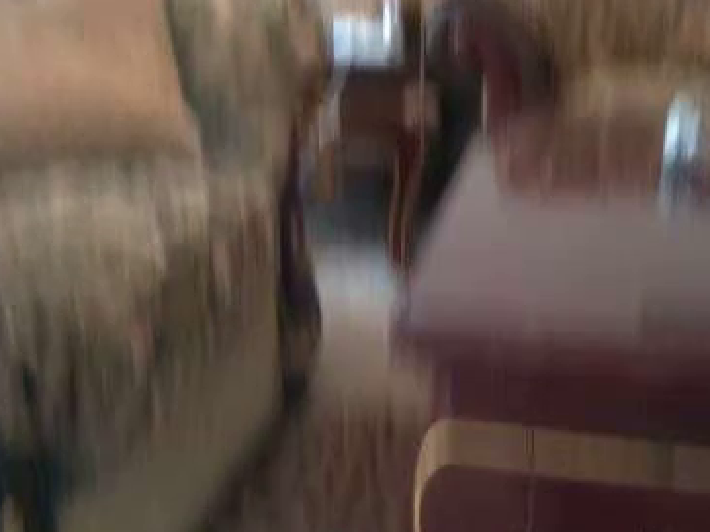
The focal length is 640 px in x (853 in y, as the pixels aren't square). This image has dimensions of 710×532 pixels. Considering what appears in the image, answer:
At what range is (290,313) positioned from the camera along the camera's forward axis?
4.658ft

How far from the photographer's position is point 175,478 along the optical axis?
1.029 meters

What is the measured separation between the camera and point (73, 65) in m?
1.134

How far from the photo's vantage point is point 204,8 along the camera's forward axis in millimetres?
1266

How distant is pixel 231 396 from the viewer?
46.13 inches

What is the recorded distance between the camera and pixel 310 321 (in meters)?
1.515

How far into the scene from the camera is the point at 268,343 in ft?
4.291

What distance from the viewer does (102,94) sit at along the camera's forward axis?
113.0cm

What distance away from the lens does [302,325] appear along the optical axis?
147.2 cm
